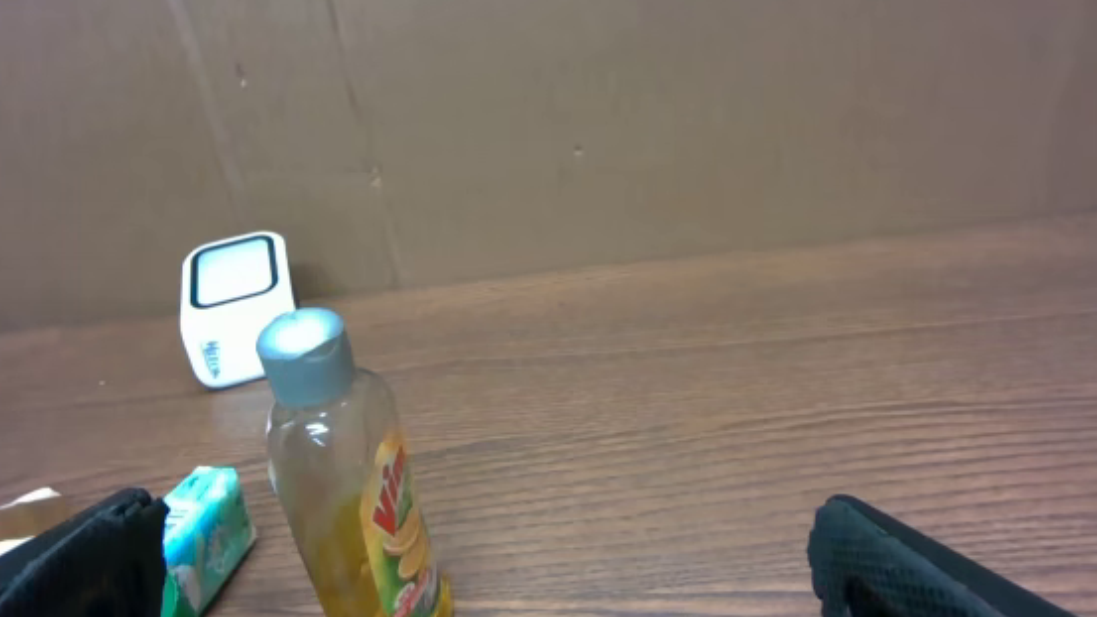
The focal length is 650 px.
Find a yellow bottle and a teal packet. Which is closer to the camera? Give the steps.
Yellow bottle: pixel (340, 473), depth ≈ 23.0 cm
Teal packet: pixel (207, 540), depth ≈ 32.0 cm
Compare the depths: 23.0 < 32.0
Closer: yellow bottle
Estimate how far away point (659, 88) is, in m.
0.562
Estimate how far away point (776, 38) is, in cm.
53.8
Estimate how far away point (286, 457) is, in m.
0.231
